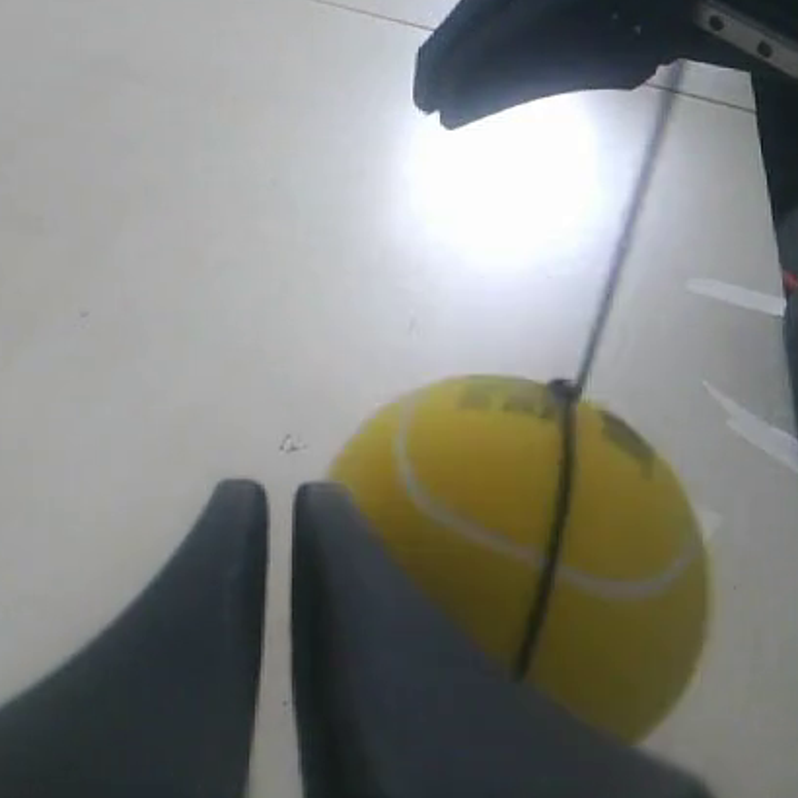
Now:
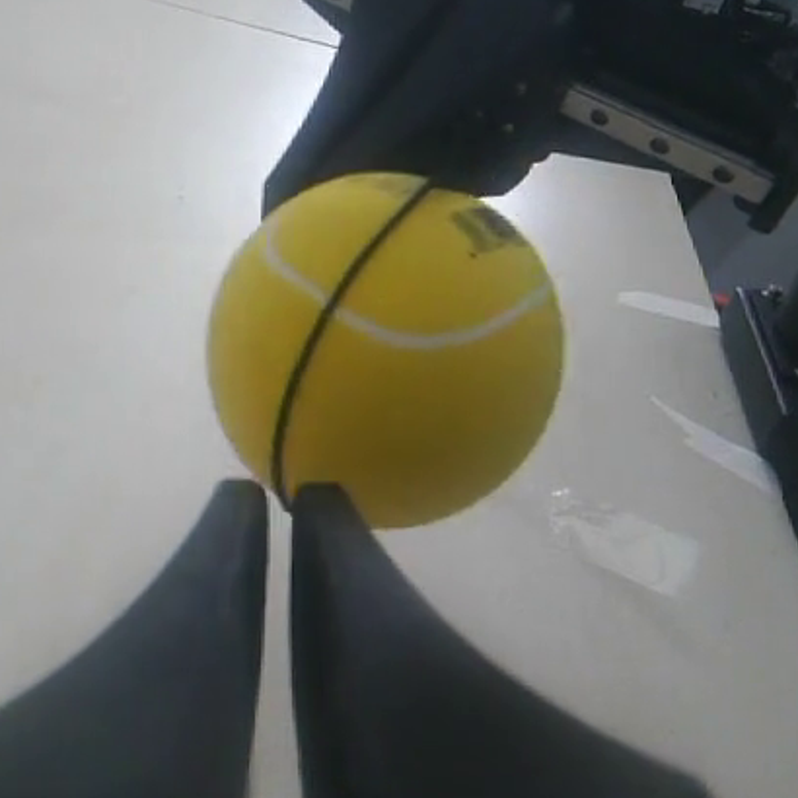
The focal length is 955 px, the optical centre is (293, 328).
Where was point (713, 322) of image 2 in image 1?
[778, 310]
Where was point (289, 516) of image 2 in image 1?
on the gripper
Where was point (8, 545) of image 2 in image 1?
[109, 475]
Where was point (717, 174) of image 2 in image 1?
moved
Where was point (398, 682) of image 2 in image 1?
on the gripper
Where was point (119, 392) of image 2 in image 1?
[208, 353]
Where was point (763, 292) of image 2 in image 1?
out of view
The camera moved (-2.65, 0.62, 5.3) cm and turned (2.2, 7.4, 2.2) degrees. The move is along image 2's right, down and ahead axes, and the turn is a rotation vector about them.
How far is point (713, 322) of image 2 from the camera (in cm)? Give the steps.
Same point in image 1: (778, 310)
Lens distortion: small
Without the rotation = (778, 310) rotated by (-2.2, -7.4, -2.2) degrees = (631, 331)
Shift in x = 631 - 713 = -82 px
Pixels from centre = 631 - 293 = 338 px
Depth = (focal length × move right - pixels from centre × move ahead) / shift = (955 × (-2.65) - 338 × 5.3) / (-82) = (-2530.75 - 1791.4) / (-82) = -4322.15 / (-82) = 52.7 cm
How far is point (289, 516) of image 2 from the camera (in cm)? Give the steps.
Same point in image 1: it moves with the camera, so can't triangulate
Estimated depth ≈ 10.3 cm
